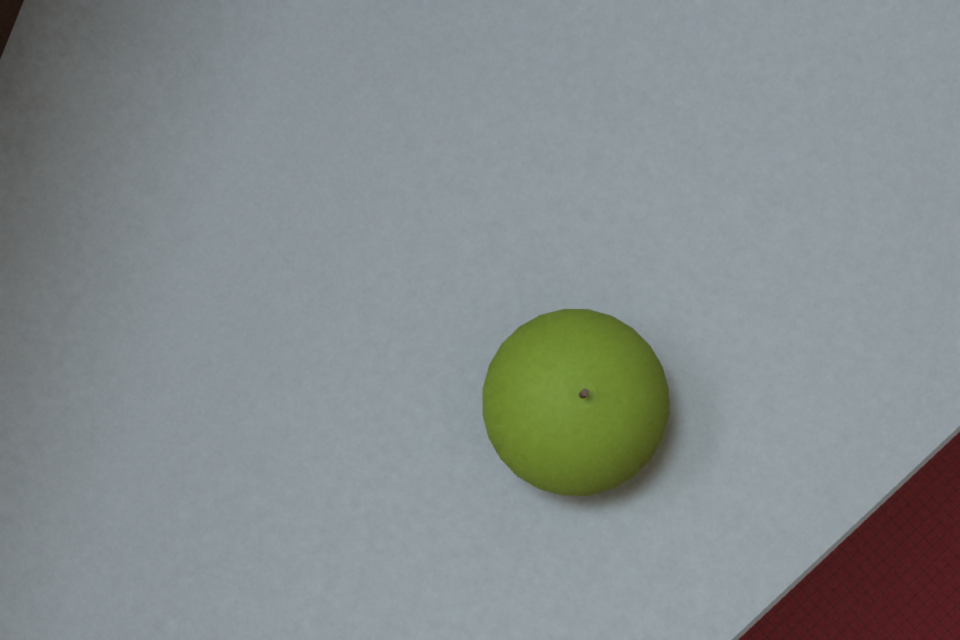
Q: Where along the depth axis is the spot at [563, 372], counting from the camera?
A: 0.429 m
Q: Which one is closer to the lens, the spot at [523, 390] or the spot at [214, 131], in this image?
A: the spot at [523, 390]
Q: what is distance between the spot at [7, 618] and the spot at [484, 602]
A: 0.176 m
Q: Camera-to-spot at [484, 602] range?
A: 0.478 m
